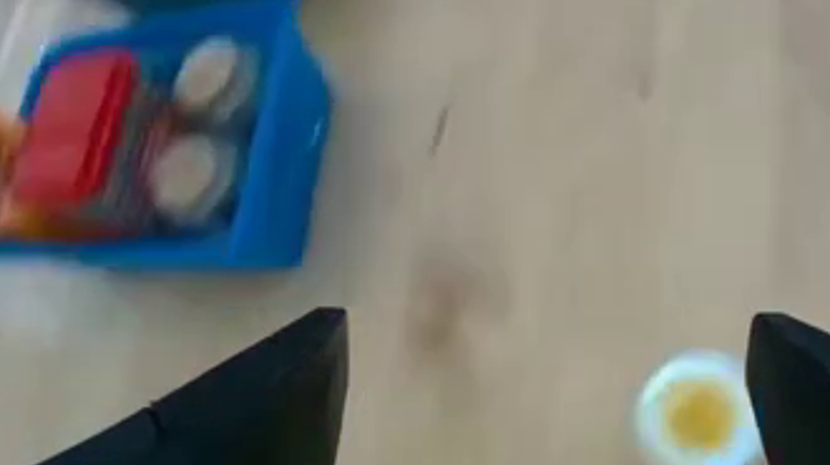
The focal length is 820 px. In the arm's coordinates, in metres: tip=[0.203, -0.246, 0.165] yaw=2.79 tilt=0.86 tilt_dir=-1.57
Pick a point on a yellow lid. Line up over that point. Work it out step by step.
Yellow lid: pixel (700, 423)
Going straight down, the gripper lands at: (652, 435)
Error right in the image ≈ 0.011 m
Error up in the image ≈ 0.001 m
Image right, in the arm's axes = (cos(yaw), sin(yaw)) = (cos(2.79), sin(2.79)) = (-0.939, 0.344)
Image up, in the arm's axes = (-sin(yaw), cos(yaw)) = (-0.344, -0.939)
Move = error right × image right + error up × image up = 0.011 × (-0.939, 0.344) + 0.001 × (-0.344, -0.939) = (-0.011, 0.003) m
Target = tip + move = (0.203, -0.246) + (-0.011, 0.003) = (0.192, -0.243) m
Distance to move = √((-0.011)² + 0.003²) = 0.011 m
Lined up already (within 0.02 m)? 0.011 < 0.02, so yes
